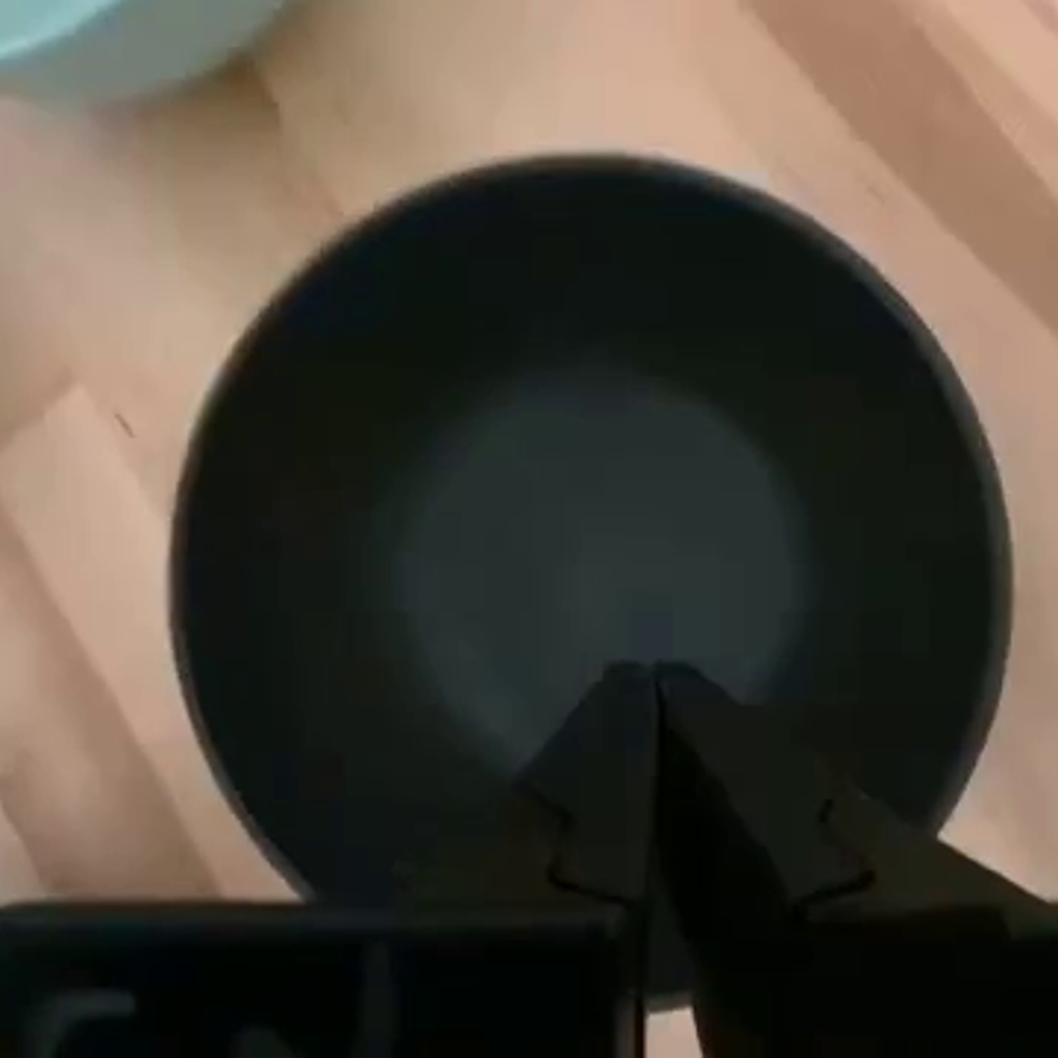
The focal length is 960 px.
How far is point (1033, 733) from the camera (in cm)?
21.4
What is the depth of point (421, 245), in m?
0.194
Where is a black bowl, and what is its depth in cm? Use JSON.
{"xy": [589, 442], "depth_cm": 22.5}
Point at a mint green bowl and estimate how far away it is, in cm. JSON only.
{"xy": [39, 48], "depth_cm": 19.1}
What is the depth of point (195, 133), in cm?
26.0
